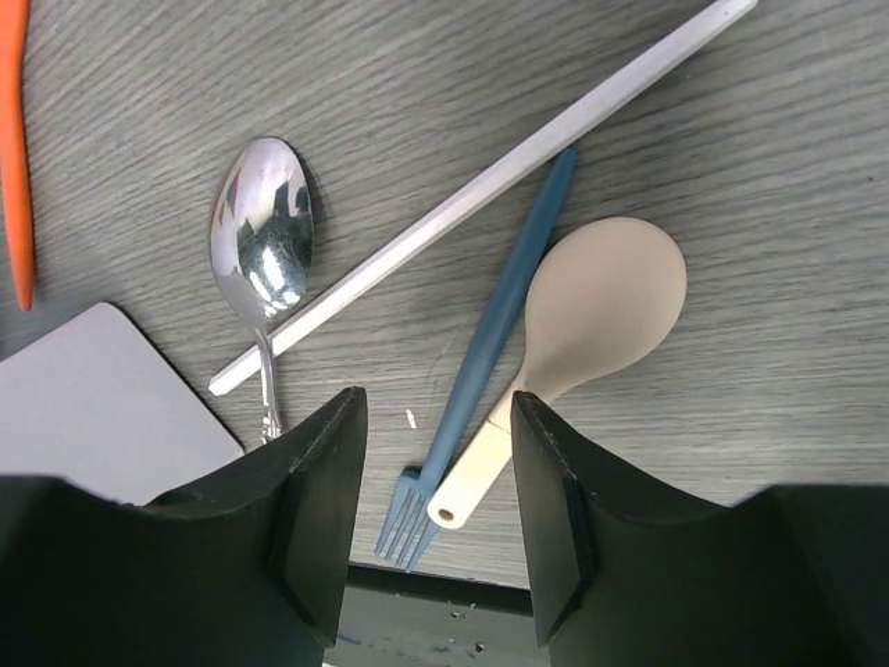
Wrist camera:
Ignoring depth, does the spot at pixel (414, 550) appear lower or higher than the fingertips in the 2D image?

lower

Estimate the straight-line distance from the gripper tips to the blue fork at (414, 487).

7 centimetres

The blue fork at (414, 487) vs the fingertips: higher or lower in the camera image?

lower

